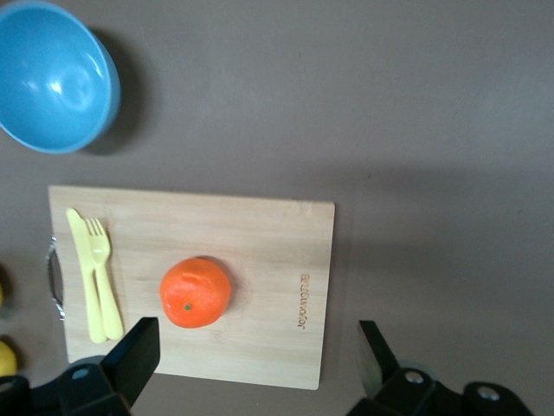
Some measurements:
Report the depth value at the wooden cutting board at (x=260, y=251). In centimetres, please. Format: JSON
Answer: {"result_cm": 38.3}
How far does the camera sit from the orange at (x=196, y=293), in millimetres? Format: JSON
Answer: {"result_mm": 340}
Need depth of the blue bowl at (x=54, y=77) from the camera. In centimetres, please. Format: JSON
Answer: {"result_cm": 35.3}
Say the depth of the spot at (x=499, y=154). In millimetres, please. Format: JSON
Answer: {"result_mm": 352}
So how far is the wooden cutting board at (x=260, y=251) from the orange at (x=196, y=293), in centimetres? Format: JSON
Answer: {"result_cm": 8.4}
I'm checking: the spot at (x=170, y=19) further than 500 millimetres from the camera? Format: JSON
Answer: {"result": false}
